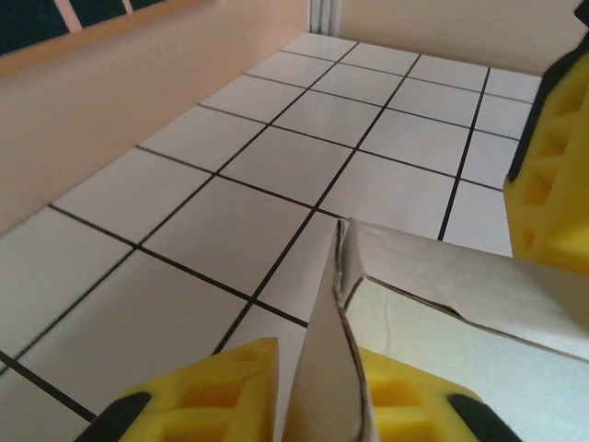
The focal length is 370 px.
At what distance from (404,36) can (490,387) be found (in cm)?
61.9

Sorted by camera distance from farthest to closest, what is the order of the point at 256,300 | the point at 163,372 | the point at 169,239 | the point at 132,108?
the point at 132,108 > the point at 169,239 > the point at 256,300 > the point at 163,372

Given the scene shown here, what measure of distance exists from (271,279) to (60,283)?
0.471 ft

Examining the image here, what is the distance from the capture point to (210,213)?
0.974 feet

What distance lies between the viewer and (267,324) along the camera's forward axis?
0.744 feet

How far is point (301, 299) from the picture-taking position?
9.46 inches

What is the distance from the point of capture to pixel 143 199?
30.7 centimetres

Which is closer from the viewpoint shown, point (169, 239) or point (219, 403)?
point (219, 403)

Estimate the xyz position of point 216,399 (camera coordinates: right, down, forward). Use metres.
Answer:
(-0.015, 0.035, 0.072)

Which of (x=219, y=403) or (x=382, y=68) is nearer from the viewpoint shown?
(x=219, y=403)

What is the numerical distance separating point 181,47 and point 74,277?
0.257 meters

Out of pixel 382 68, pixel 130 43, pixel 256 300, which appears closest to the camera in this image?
pixel 256 300

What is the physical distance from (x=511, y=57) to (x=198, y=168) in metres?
0.494

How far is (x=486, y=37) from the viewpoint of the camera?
53.5cm

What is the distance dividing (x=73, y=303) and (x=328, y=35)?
57.8 cm

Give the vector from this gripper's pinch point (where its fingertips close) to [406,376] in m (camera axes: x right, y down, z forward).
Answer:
(0.021, -0.005, -0.024)

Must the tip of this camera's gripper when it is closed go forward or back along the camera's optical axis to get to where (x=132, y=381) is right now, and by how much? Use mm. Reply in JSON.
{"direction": "forward", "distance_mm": 107}

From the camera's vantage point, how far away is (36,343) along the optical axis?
21.5 cm

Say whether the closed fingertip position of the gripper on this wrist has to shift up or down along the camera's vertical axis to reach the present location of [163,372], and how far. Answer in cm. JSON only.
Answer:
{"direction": "down", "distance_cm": 5.0}

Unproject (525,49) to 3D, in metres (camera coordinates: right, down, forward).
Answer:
(0.336, -0.251, 0.522)

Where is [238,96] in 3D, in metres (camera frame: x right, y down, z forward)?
(-0.066, -0.154, 0.442)

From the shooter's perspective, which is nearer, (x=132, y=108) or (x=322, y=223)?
(x=322, y=223)

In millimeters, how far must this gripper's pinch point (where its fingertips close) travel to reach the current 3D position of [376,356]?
23

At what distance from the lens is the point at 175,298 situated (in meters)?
0.239

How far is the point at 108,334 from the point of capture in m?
0.220

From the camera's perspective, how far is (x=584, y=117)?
85mm

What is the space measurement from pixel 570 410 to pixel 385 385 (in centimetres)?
5.0
